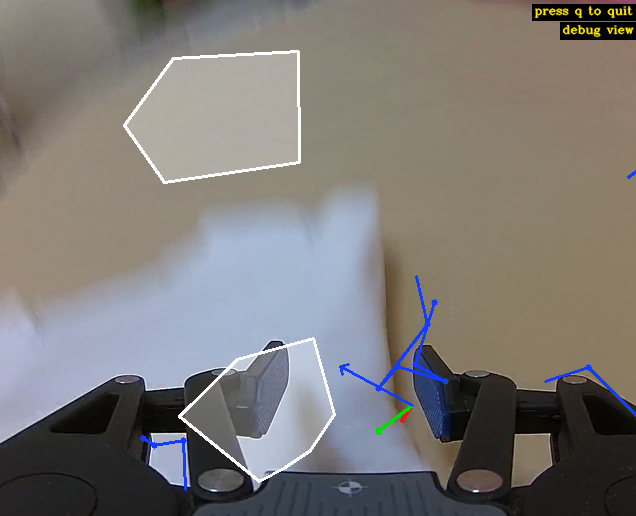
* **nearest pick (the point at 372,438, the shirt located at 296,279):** the point at 372,438
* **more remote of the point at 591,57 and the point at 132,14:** the point at 132,14
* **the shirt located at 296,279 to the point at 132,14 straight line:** 2.179m
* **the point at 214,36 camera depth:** 1.174m
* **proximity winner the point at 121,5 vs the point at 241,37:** the point at 241,37
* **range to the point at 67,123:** 1.073m
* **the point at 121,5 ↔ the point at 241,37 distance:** 1.255m
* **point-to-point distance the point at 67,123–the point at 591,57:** 1.252m
